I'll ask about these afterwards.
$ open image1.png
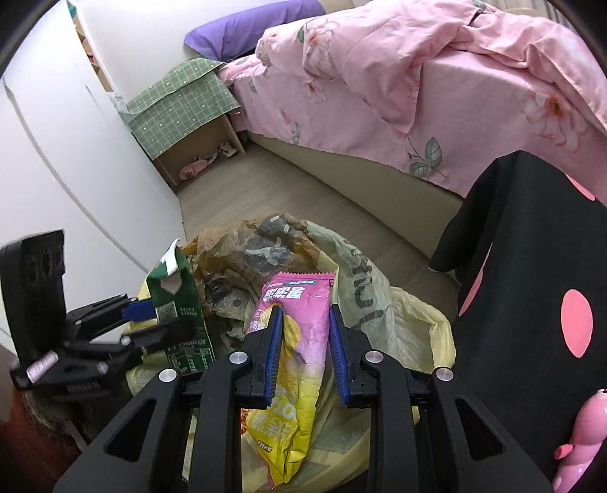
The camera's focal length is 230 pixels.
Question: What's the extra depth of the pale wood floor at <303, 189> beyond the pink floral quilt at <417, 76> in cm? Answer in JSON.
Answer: {"answer_cm": 76.7}

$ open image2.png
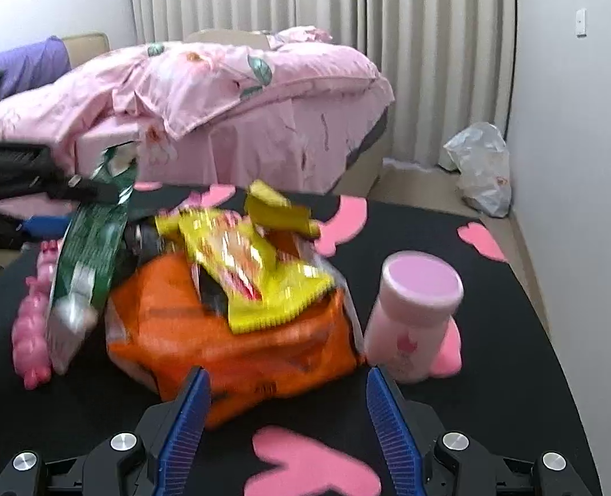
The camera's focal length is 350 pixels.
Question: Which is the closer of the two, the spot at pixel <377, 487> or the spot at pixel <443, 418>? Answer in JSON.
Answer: {"answer": "spot at pixel <377, 487>"}

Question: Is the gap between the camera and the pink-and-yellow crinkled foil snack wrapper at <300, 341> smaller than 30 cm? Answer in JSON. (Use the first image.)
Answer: {"answer": true}

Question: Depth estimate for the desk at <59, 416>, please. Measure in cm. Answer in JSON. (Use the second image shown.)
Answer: {"answer_cm": 15.9}

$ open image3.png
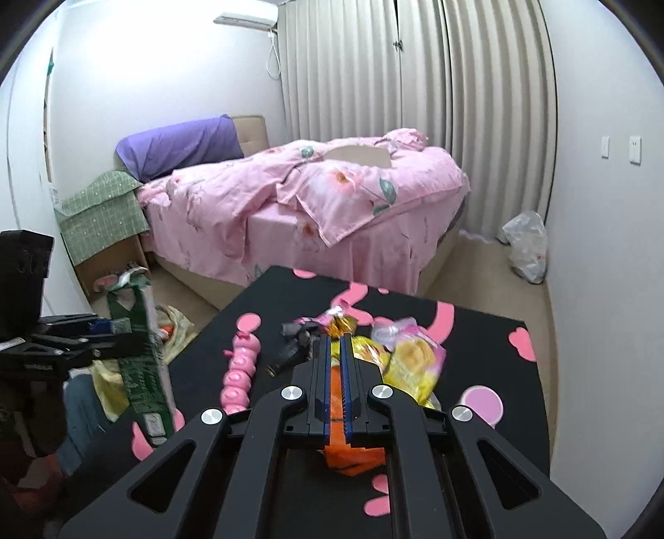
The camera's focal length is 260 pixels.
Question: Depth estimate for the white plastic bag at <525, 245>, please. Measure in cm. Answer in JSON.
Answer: {"answer_cm": 129.6}

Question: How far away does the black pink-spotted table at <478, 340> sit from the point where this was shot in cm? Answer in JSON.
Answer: {"answer_cm": 36.0}

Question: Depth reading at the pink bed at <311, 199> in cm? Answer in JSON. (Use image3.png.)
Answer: {"answer_cm": 53.4}

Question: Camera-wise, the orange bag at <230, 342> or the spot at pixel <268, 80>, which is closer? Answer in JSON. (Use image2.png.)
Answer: {"answer": "orange bag at <230, 342>"}

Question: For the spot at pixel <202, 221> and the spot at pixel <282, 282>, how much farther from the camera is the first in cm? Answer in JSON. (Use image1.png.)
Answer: {"answer_cm": 103.9}

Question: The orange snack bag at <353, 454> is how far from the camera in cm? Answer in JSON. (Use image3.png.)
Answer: {"answer_cm": 18.9}

